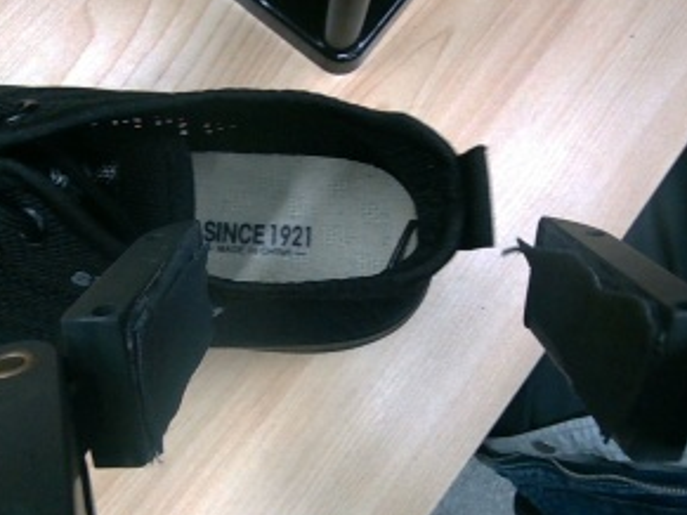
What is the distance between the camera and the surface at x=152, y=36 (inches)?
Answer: roughly 9.0 inches
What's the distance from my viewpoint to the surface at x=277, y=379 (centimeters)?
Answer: roughly 22.3 centimeters
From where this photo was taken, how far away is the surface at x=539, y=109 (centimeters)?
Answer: roughly 24.7 centimeters
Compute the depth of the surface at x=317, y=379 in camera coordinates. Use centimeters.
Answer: roughly 22.4 centimeters
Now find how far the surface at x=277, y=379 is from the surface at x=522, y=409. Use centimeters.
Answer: roughly 20.7 centimeters
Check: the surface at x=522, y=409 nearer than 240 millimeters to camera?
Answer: no
